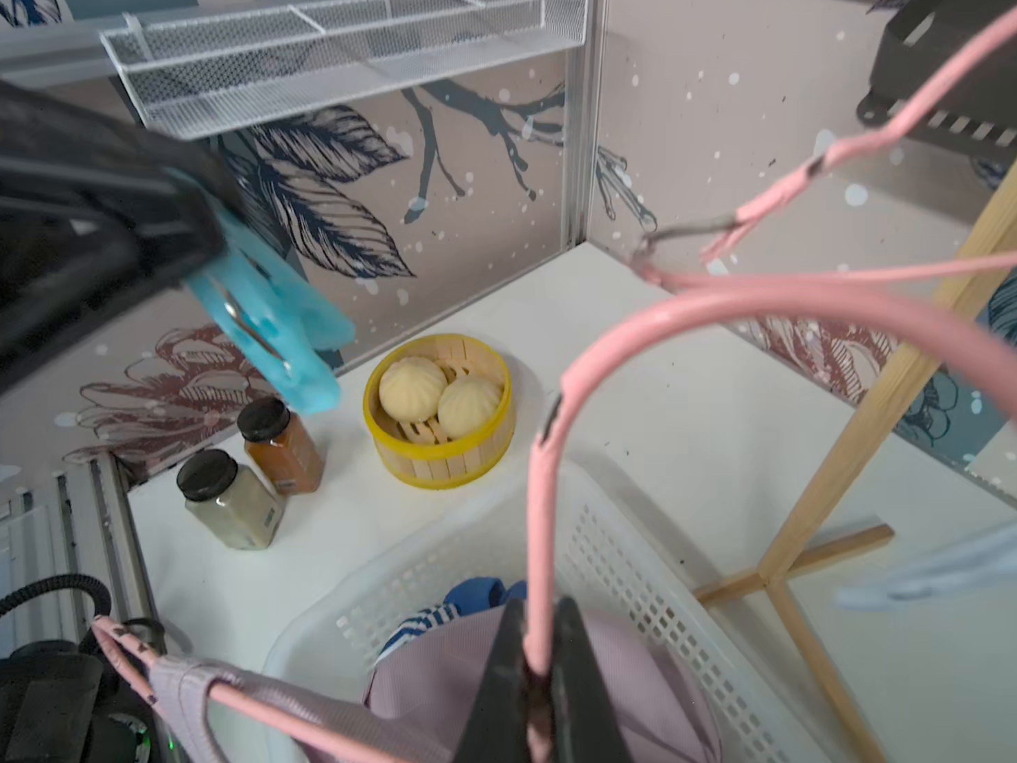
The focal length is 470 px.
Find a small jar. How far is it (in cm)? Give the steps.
Location: (226, 493)
Edges: (186, 462), (272, 537)
Apparent size = √((272 − 186)² + (537 − 462)²) = 114 px
Real size ≈ 10.8 cm
Depth = focal length × real size ÷ apparent size = 470 × 10.8 ÷ 114 = 44.5 cm
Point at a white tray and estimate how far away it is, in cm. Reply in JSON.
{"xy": [613, 574], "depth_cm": 37.2}
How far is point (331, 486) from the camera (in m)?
0.51
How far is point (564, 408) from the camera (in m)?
0.06
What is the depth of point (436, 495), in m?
0.50
